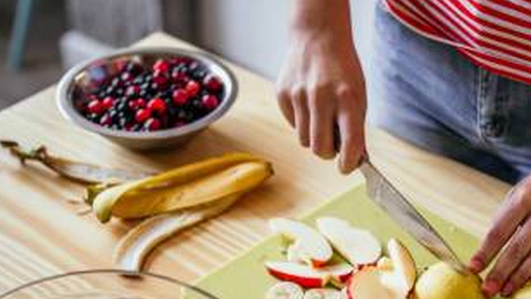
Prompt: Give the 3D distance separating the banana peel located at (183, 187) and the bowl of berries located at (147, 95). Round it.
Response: 10 centimeters

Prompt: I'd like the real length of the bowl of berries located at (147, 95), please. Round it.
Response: 15 centimeters

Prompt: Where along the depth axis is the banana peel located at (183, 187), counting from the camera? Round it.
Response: 109 centimeters

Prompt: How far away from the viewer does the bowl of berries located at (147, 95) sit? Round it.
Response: 113 centimeters

